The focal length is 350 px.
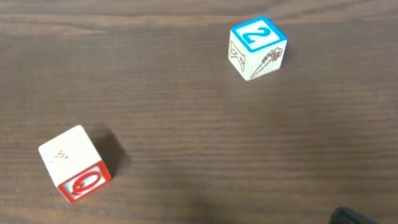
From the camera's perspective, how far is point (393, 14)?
306mm

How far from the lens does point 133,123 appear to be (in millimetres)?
244

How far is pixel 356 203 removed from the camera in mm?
213

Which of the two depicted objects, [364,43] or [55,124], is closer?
[55,124]

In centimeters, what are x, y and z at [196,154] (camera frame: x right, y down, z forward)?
(-0.2, 2.8, 23.1)

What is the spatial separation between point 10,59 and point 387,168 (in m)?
0.29

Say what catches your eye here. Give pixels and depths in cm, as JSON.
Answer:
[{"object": "red-marked cube", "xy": [77, 164], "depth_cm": 19.6}]

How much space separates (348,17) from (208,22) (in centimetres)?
11.5

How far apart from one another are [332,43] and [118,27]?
0.583ft

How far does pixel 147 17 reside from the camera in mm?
310

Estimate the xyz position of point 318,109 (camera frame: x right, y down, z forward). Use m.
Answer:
(0.081, -0.002, 0.251)

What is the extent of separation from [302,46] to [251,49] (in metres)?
0.06

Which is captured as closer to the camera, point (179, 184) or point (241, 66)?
point (179, 184)

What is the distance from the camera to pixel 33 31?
0.30 m

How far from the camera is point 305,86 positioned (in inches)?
10.33

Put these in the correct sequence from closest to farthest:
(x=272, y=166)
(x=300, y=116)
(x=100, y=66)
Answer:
(x=272, y=166) < (x=300, y=116) < (x=100, y=66)

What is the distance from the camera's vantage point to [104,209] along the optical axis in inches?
8.20

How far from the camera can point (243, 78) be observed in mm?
267
